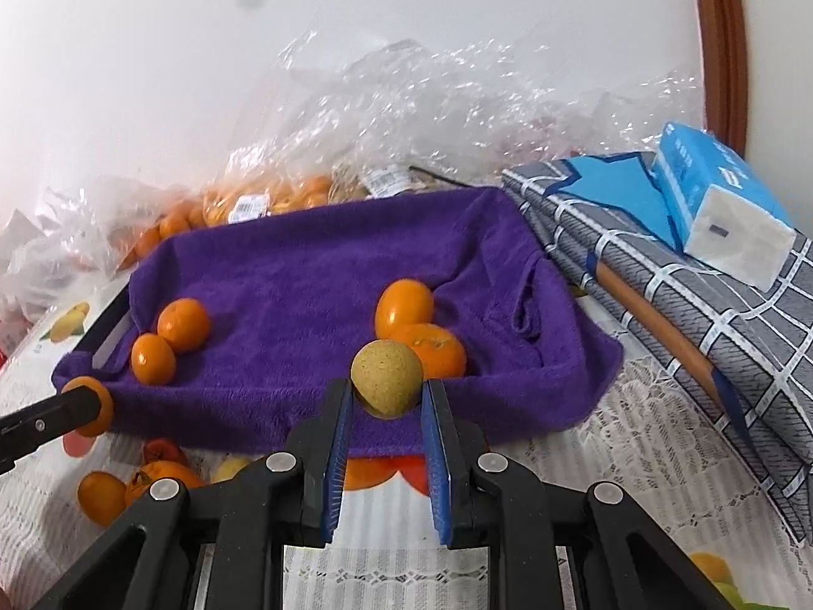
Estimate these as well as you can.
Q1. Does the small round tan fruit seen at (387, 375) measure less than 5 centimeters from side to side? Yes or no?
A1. Yes

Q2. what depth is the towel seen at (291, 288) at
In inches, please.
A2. 11.3 inches

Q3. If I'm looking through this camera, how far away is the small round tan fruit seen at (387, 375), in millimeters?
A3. 111 millimeters

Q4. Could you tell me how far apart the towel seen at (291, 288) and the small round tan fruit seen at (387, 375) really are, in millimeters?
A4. 192 millimeters

